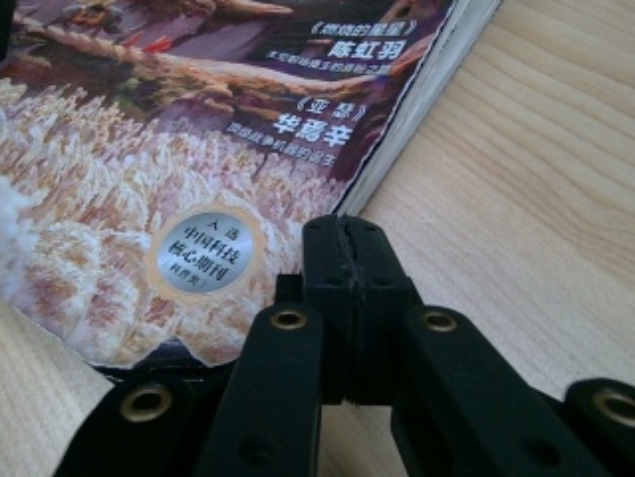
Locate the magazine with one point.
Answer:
(129,150)

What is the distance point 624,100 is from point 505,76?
0.124ft

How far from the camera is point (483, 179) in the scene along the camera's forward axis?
13.0cm

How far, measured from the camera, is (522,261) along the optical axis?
118 millimetres

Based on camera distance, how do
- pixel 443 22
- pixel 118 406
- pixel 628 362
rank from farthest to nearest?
pixel 443 22 → pixel 628 362 → pixel 118 406

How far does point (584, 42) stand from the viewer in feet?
0.519

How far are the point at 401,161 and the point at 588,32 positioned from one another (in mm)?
93

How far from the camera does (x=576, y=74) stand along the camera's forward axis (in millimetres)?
150

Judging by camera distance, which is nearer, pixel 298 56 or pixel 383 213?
pixel 383 213

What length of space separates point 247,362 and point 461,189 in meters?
0.091

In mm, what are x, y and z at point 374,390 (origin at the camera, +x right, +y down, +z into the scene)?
(10, 28, 79)

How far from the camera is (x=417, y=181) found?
5.18 inches

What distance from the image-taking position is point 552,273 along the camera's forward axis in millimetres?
116

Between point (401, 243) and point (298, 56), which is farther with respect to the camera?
point (298, 56)

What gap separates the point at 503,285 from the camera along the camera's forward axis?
0.115m

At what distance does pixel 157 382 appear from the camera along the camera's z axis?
0.203 feet

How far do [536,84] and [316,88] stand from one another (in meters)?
0.075

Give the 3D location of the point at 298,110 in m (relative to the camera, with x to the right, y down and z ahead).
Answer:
(-0.007, -0.044, 0.148)
